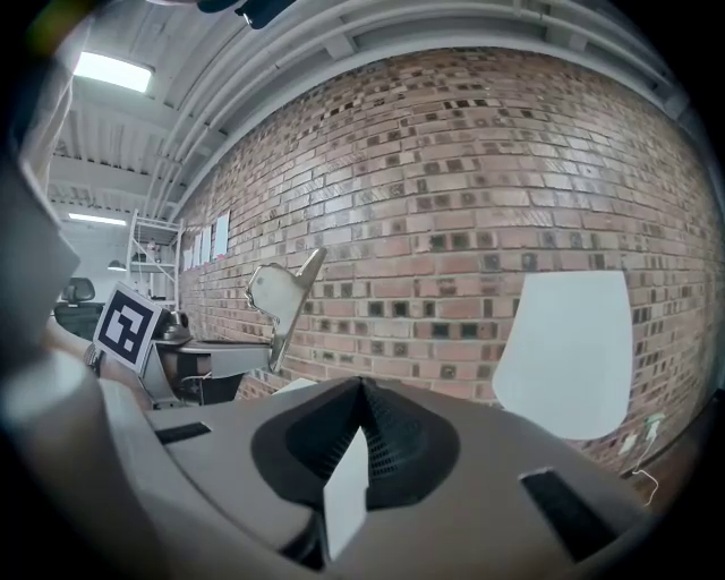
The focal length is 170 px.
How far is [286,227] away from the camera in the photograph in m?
0.642

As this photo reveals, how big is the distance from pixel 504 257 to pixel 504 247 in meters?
0.027

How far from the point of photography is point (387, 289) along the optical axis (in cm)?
48.5

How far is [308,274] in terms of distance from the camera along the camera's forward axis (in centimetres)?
20.5

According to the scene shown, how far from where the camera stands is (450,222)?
414 mm

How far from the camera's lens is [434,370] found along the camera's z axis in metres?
0.429

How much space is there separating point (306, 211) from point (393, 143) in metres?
0.393

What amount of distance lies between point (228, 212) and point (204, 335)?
0.953 meters

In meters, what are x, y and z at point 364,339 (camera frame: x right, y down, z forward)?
(0.007, 0.155, 0.513)

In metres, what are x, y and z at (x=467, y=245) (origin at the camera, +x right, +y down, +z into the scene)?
(0.273, -0.113, 0.398)

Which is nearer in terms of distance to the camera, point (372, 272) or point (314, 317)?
point (372, 272)

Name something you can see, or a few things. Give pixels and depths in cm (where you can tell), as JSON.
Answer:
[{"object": "lamp shade", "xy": [565, 352]}, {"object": "clip", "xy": [280, 298], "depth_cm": 17.7}]

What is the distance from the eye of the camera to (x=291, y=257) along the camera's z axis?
2.059 feet

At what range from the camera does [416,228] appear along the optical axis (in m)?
0.450

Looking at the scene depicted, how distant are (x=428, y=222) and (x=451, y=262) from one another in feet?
0.410

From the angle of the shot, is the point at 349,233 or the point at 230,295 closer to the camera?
the point at 349,233

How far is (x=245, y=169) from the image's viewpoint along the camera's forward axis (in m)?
0.815
